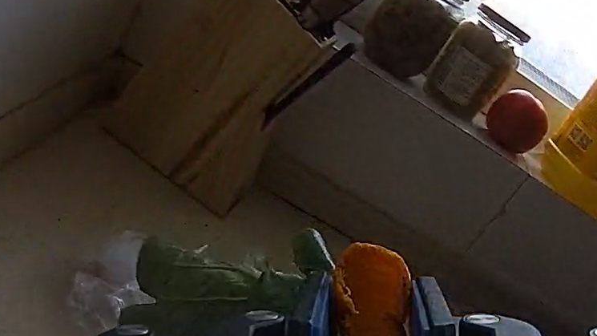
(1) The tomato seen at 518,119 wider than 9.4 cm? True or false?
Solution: false
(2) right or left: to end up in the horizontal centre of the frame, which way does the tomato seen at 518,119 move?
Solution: left
